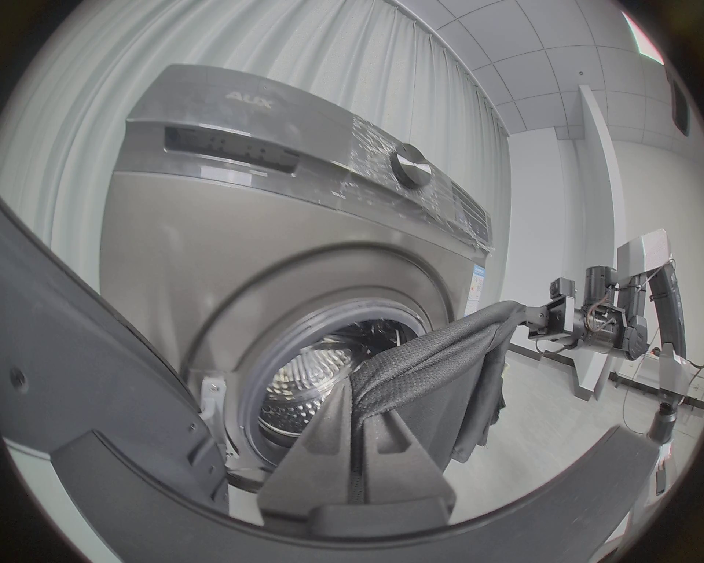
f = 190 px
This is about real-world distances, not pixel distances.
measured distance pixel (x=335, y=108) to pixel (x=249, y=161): 11.8 cm
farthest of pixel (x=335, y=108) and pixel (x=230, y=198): pixel (x=335, y=108)
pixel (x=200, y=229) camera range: 12.9 cm
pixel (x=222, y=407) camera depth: 16.1 cm
